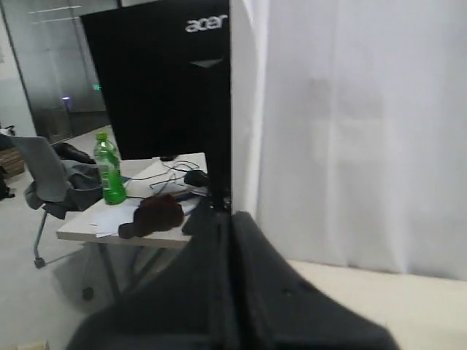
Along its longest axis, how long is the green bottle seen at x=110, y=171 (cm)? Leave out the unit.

23

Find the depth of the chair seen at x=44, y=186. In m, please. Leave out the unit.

1.96

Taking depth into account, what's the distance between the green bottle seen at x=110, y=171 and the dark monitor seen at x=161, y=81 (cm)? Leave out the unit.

37

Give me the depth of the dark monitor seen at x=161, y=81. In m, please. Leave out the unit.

0.90

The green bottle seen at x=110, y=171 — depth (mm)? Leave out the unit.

1112

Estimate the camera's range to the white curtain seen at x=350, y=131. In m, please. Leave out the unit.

0.60

